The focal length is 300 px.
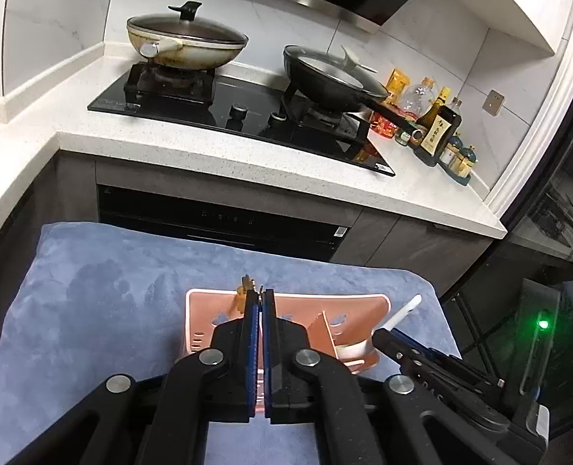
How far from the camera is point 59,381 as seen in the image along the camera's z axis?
0.722 ft

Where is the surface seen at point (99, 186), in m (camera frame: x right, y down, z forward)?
(-0.384, -0.093, 0.530)

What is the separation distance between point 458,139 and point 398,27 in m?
0.494

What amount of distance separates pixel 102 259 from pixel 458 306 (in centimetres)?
129.1

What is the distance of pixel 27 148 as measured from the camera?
348 mm

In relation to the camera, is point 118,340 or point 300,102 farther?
point 300,102

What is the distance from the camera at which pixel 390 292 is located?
19.95 inches

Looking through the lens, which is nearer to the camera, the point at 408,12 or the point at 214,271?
the point at 214,271

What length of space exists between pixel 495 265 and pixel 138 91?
1.362 metres

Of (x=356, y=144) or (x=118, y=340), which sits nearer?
(x=118, y=340)

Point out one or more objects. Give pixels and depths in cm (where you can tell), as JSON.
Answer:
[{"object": "blue towel", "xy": [89, 318], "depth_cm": 28.5}, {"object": "white counter", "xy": [211, 137], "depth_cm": 56.5}, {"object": "pink utensil holder", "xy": [357, 313], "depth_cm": 28.4}, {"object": "spoon", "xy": [404, 313]}, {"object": "thin amber utensil", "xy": [247, 286]}]

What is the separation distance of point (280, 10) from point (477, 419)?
3.582 ft

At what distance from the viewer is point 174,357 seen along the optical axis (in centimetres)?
30.0

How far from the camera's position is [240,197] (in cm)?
61.0

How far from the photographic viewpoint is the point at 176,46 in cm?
50.1

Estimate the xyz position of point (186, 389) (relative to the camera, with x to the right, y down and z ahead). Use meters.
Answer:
(-0.024, 0.040, 0.065)

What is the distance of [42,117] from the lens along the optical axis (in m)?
0.417

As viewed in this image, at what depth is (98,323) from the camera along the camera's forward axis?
0.288 meters
